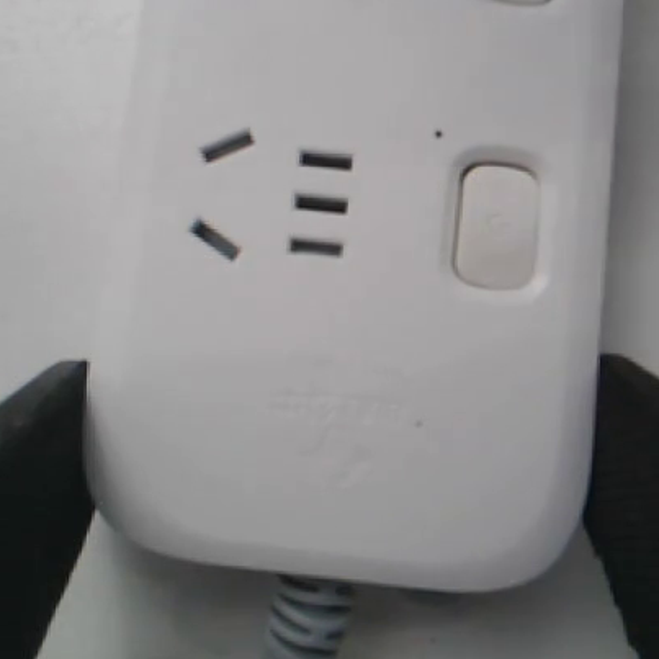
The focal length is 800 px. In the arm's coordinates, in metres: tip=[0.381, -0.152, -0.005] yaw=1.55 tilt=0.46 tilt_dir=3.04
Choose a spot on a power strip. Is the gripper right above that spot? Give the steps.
Power strip: at (344, 370)
Spot straight below the gripper: (343, 449)
Gap right in the image ≈ 0.000 m
Gap up in the image ≈ 0.013 m
Image right, in the arm's axes = (cos(yaw), sin(yaw)) = (cos(1.55), sin(1.55)) = (0.021, 1.000)
Image up, in the arm's axes = (-sin(yaw), cos(yaw)) = (-1.000, 0.021)
Move = gap right × image right + gap up × image up = 0.000 × (0.021, 1.000) + 0.013 × (-1.000, 0.021) = (-0.013, 0.000) m
New position = tip + move = (0.381, -0.152) + (-0.013, 0.000) = (0.368, -0.152) m
Length of the move = √((-0.013)² + 0.000²) = 0.013 m
Lined up (within 0.02 m)? 0.013 < 0.02, so yes
